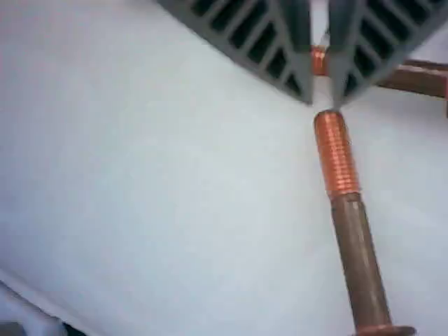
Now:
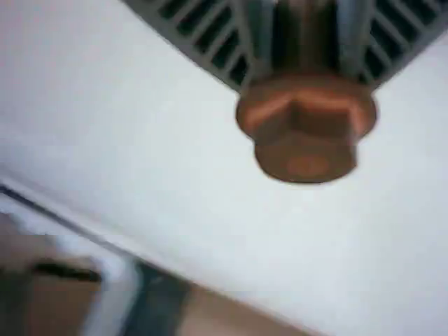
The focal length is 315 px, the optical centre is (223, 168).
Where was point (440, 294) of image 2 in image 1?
out of view
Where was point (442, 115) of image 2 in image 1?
out of view
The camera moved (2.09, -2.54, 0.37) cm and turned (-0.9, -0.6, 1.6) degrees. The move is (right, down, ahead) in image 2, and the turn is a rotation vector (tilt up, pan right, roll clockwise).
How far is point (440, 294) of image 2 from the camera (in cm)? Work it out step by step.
Same point in image 1: out of view, so can't triangulate
Depth by eye ~ 25.5 cm
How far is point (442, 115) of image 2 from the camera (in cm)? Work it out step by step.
Same point in image 1: out of view, so can't triangulate
Depth by eye ~ 22.3 cm
